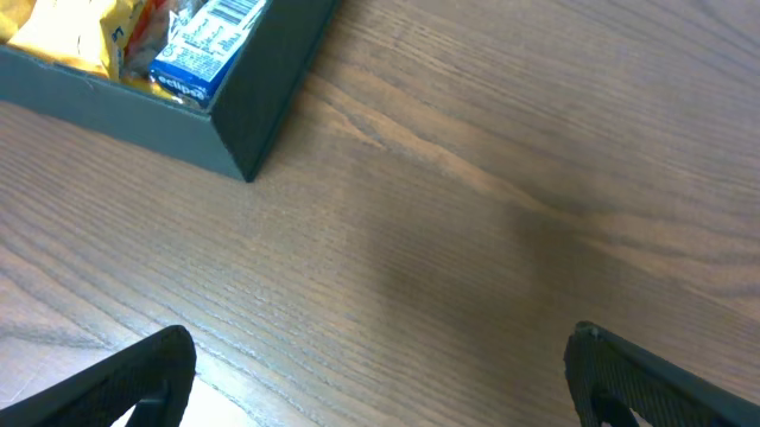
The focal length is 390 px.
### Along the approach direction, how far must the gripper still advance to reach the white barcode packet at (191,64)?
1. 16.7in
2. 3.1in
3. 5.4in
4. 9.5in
3

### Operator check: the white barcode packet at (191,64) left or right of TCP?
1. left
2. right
1

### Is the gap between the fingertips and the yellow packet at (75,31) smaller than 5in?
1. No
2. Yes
1

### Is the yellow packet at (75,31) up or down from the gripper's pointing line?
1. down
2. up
2

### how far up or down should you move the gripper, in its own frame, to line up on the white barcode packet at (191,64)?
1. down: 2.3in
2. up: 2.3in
2

